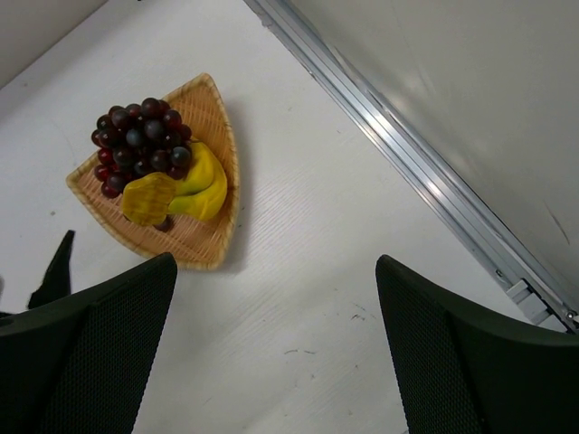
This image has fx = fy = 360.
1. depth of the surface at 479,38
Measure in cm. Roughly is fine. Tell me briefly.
In this image, the depth of the surface at 479,38 is roughly 26 cm.
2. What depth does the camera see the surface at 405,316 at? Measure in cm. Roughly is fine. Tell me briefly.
Seen from the camera, the surface at 405,316 lies at a depth of 11 cm.
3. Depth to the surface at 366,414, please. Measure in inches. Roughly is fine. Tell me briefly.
From the viewpoint of this photo, the surface at 366,414 is 15 in away.
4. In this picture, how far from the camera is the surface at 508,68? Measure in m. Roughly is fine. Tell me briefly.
From where the picture was taken, the surface at 508,68 is about 0.26 m away.
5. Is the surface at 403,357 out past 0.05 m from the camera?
yes
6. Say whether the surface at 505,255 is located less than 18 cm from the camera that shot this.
no
